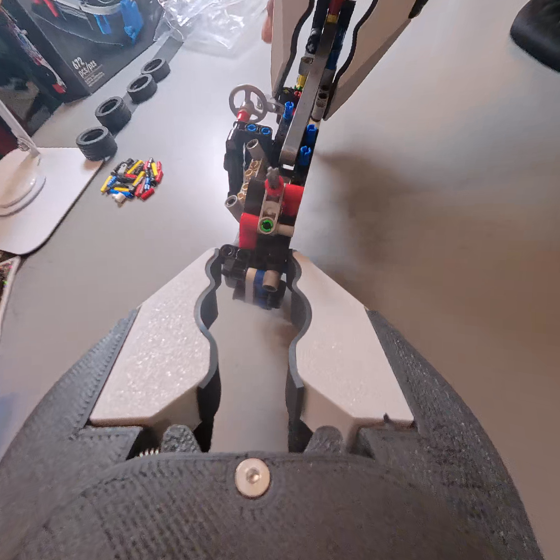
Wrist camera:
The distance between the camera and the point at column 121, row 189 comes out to 31.3 cm.
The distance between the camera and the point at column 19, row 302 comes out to 27.1 cm.
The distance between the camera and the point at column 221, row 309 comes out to 22.0 cm.
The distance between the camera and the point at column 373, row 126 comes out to 27.6 cm.
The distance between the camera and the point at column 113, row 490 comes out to 4.6 cm.
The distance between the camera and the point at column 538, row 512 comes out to 14.0 cm.
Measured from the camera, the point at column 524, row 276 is 18.8 cm away.
